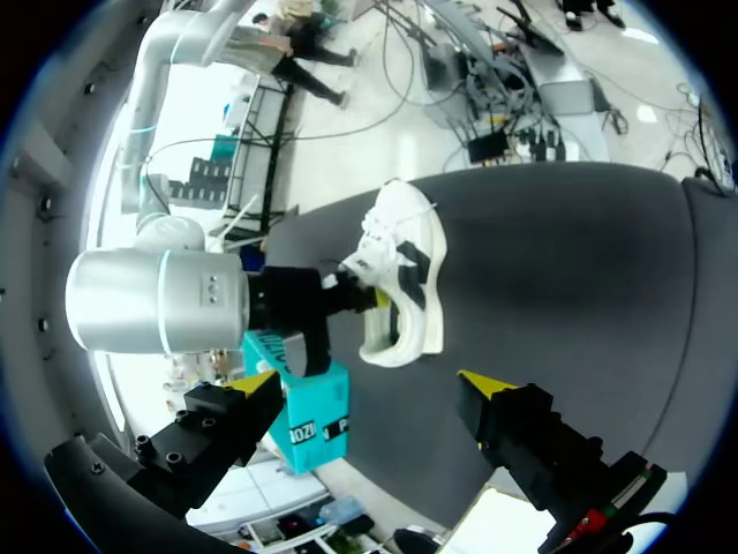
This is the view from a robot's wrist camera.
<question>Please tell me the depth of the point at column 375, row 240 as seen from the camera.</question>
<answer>Around 13.3 in.</answer>
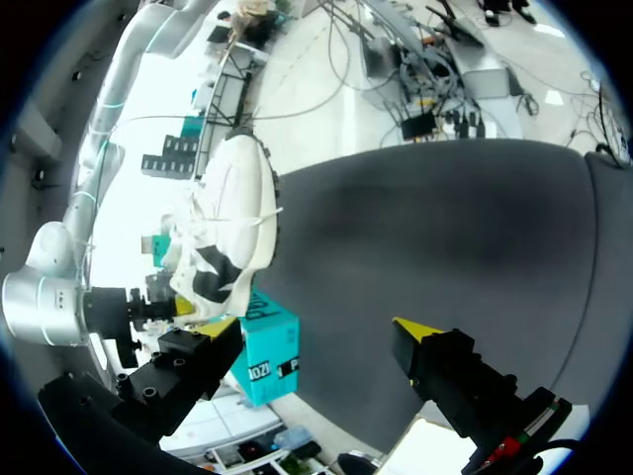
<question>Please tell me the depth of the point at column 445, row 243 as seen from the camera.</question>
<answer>Around 10.8 in.</answer>
